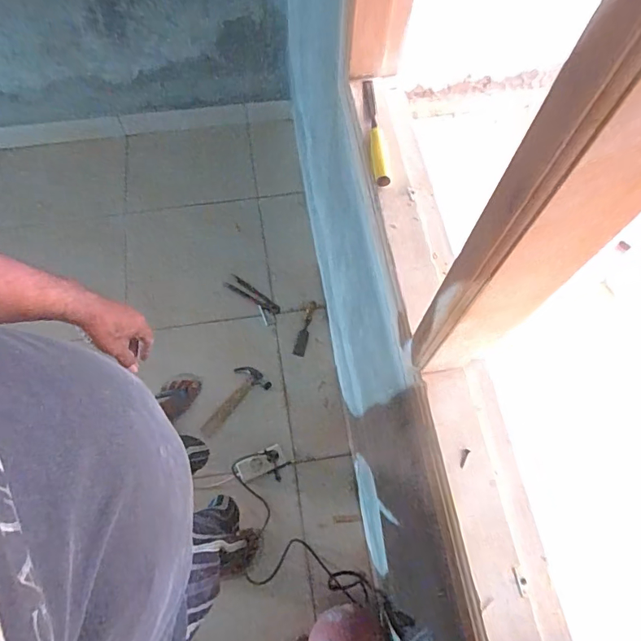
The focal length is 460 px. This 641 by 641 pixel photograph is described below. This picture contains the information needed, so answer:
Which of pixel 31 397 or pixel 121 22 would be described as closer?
pixel 31 397

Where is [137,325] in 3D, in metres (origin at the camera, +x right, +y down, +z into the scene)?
(-0.259, 0.008, 0.641)

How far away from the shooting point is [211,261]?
1708 mm

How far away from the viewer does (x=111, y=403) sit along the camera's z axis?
0.342 metres

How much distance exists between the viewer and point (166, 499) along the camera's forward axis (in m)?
0.357

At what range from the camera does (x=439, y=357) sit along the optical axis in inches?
22.35

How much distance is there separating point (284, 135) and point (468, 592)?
174.4cm

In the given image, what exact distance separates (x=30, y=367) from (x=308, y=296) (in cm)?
128.8

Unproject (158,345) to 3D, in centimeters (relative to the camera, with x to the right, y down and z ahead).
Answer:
(-54.1, 8.4, 151.6)

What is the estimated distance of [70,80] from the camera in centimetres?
169.8

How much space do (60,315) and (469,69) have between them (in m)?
1.983

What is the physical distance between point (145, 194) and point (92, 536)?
72.30 inches

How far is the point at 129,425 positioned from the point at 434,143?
223.9 centimetres

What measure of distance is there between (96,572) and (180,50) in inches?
72.73

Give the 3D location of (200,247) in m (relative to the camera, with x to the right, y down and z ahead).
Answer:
(-0.458, -0.276, 1.747)

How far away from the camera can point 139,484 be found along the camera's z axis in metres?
0.333

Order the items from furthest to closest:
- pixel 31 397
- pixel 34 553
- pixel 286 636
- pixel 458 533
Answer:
1. pixel 286 636
2. pixel 458 533
3. pixel 31 397
4. pixel 34 553

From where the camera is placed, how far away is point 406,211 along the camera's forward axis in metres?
0.721

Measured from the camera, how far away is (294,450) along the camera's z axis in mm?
1386

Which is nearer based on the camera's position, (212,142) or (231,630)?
(231,630)

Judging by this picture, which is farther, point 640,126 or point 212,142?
point 212,142

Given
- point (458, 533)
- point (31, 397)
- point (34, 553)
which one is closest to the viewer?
point (34, 553)

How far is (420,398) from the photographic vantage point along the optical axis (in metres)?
0.613
